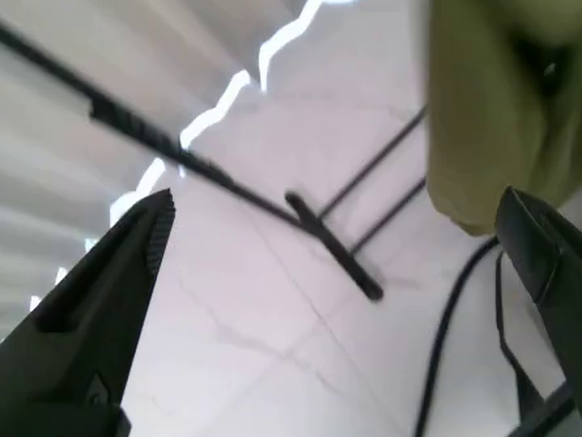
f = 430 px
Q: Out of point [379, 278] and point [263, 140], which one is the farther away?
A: point [263, 140]
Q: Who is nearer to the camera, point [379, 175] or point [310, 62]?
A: point [379, 175]
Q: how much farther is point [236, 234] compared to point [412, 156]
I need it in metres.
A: 0.2
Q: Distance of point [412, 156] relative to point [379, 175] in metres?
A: 0.1
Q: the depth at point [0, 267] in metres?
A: 1.4
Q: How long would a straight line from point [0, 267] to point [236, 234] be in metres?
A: 0.8
